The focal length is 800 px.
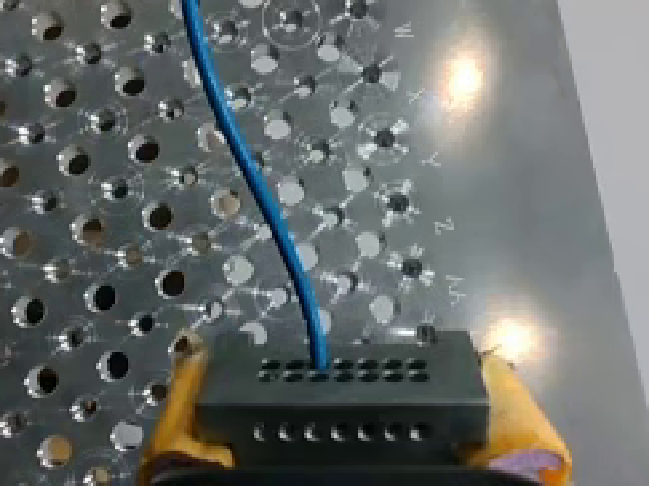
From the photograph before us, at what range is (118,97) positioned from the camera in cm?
23.7

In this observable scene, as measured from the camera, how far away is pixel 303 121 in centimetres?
24.1

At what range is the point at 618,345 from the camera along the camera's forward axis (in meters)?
0.242

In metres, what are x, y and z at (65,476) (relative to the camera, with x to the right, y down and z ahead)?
(-0.073, 0.066, 0.225)

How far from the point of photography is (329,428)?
0.102m

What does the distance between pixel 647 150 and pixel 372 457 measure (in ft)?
0.637

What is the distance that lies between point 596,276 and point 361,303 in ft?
0.237

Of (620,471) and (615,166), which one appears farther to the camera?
(615,166)

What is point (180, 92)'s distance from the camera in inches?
9.40

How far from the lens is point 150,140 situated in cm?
24.0

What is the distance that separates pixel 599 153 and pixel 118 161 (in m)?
0.149

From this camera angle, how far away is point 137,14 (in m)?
0.240

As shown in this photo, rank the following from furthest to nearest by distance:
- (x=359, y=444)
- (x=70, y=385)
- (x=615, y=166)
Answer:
(x=615, y=166) → (x=70, y=385) → (x=359, y=444)

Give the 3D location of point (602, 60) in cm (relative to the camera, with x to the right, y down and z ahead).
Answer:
(8.9, -5.8, 25.9)

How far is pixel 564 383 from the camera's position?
24.0 cm

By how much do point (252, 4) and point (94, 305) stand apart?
10.2cm

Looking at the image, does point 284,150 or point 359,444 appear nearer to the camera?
point 359,444

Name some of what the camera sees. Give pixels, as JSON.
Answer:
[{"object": "black connector", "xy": [343, 399]}, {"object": "blue cable", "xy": [260, 185]}]
